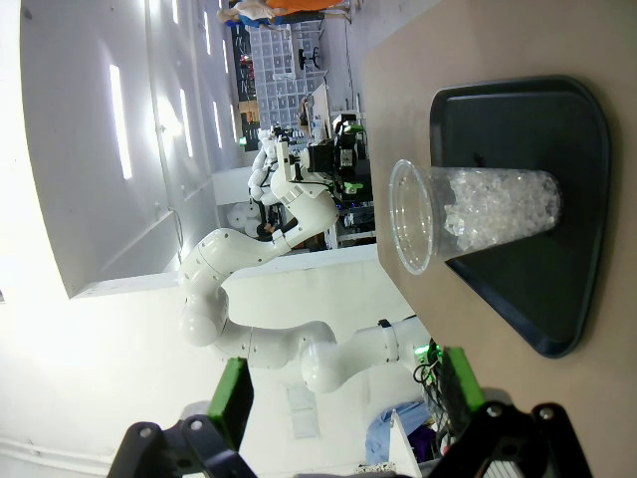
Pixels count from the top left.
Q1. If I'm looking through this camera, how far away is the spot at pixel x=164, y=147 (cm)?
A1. Approx. 387.8 centimetres.

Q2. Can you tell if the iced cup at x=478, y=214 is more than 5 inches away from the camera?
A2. Yes.

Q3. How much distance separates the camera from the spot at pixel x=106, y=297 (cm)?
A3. Approx. 191.9 centimetres.

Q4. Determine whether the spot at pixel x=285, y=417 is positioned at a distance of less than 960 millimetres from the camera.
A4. No.

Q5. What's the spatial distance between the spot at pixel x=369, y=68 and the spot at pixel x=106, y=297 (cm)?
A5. Approx. 196.3 centimetres.

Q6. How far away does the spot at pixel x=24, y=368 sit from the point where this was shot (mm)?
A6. Approx. 2022 millimetres.

